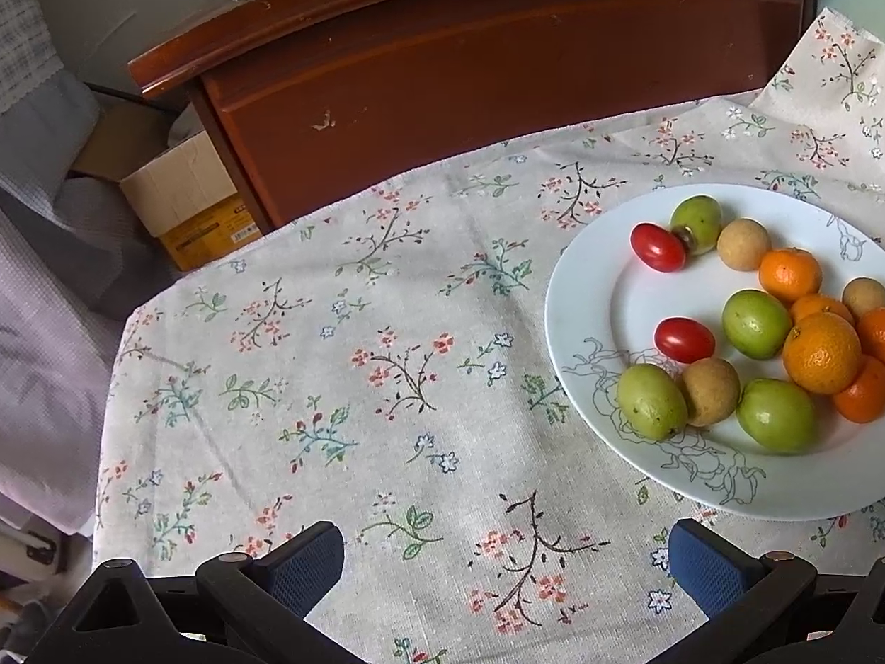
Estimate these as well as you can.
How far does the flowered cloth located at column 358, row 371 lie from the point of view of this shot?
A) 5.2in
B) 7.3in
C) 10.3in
C
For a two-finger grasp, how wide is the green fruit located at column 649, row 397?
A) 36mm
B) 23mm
B
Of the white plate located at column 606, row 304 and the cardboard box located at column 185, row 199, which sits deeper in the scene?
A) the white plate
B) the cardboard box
B
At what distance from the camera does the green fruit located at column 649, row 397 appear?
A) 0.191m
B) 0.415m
A
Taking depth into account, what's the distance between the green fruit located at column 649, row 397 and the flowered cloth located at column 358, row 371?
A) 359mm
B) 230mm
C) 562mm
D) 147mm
D
